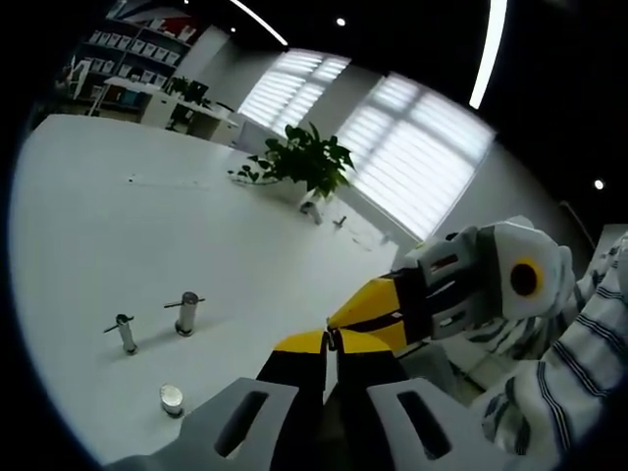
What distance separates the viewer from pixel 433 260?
126 mm

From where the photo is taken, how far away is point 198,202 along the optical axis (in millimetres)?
446

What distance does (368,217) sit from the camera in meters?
2.442

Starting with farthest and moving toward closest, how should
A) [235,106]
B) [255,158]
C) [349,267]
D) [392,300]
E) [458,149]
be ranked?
[235,106] → [458,149] → [255,158] → [349,267] → [392,300]

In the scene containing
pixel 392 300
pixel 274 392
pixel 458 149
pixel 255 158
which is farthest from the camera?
pixel 458 149

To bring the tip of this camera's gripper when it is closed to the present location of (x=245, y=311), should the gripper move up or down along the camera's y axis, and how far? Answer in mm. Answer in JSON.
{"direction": "down", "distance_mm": 53}

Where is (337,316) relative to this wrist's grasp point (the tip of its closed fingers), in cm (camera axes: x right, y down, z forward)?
(0.2, -1.3, 0.5)

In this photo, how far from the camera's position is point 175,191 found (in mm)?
408

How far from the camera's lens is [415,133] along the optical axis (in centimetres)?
221.8

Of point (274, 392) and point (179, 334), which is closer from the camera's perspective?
point (274, 392)

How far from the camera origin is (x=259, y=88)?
3166 mm

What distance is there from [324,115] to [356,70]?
0.961m

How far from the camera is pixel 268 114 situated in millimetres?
3082

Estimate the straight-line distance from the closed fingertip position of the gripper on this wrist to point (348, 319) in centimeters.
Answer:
1.5

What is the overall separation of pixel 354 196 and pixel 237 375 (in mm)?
2433

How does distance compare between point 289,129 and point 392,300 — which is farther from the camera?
point 289,129

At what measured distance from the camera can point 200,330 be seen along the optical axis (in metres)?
0.217

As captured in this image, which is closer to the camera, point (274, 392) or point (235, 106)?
point (274, 392)

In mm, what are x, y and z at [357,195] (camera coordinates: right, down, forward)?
(354, -545, 2478)

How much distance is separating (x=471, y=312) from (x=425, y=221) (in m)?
2.397

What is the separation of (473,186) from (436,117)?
3.336 feet

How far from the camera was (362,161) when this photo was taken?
8.143ft

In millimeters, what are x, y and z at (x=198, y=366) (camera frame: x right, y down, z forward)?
(-151, 146, 174)

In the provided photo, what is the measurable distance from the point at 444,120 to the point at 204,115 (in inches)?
143.70

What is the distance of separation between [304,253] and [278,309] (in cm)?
26.7

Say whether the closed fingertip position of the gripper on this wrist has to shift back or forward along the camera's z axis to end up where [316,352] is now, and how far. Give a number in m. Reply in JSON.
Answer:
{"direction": "back", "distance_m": 0.029}

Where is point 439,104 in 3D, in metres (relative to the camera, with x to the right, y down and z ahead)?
(1.471, -1.812, 2.048)
